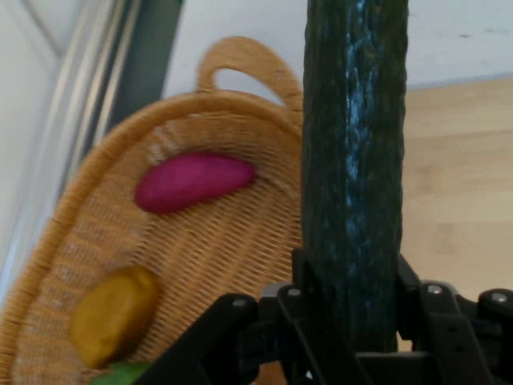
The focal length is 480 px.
Operator: How far should the jaws open to grab the magenta sweet potato at (193,182), in centimetres?
Robot: approx. 4.4 cm
Operator: Guess how far the basket at (199,265) is from the lens. I need it in centimetres.
Robot: approx. 43.3 cm
Operator: How long does the magenta sweet potato at (193,182) measure from end to end, in centimetres?
Robot: approx. 10.7 cm
Operator: Find the depth of the cucumber at (353,160). I need it in centimetres.
Robot: approx. 14.3 cm
